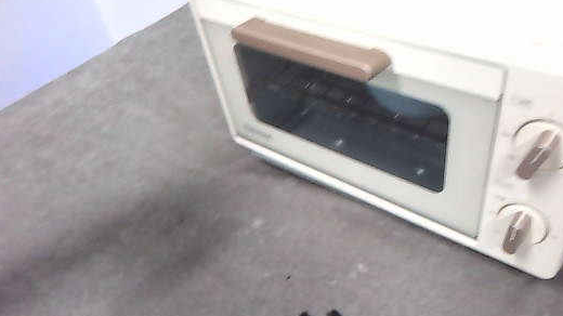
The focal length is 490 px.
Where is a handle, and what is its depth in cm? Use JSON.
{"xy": [353, 62], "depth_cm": 33.4}
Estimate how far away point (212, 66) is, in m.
0.49
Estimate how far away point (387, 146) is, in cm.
40.8
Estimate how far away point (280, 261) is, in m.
0.47
